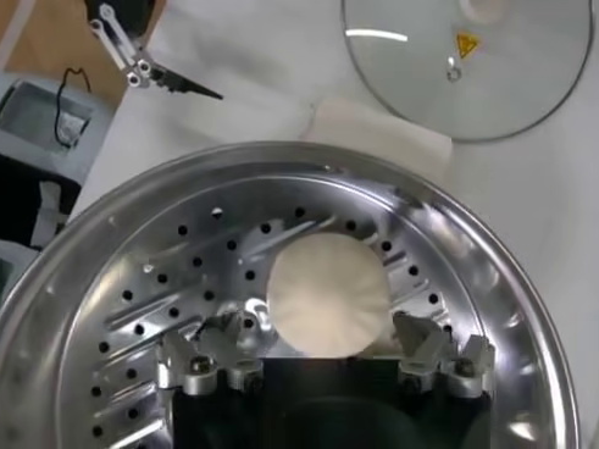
Say which is more distant from the camera: point column 175, row 322 or point column 460, row 238. -> Point column 175, row 322.
Say which is more distant from the camera: point column 101, row 78 or point column 575, row 366. -> Point column 101, row 78.
what is distance of point column 432, row 116 to the camera -> Roughly 0.440 m.
Please report the distance between the lens and point column 431, row 53. -> Roughly 0.445 m.
What's the distance from my viewpoint to point column 578, row 165? -> Roughly 0.445 m.
I'm wondering how far point column 101, row 78 is from point column 431, row 53. -> Roughly 1.011 m.
